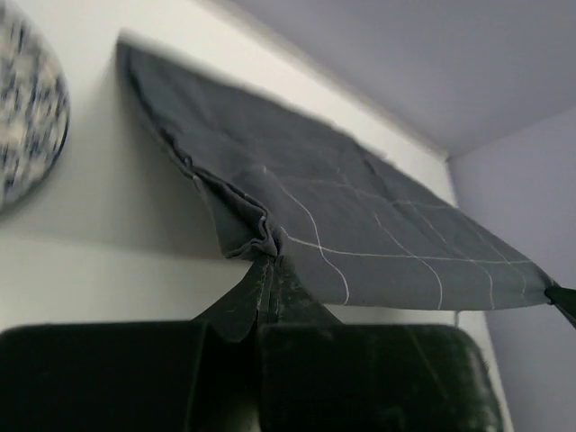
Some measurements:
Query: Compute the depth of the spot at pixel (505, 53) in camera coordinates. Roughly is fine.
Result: around 613 millimetres
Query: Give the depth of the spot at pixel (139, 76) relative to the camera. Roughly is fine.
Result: around 364 millimetres
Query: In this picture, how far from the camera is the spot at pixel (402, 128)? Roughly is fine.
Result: around 790 millimetres
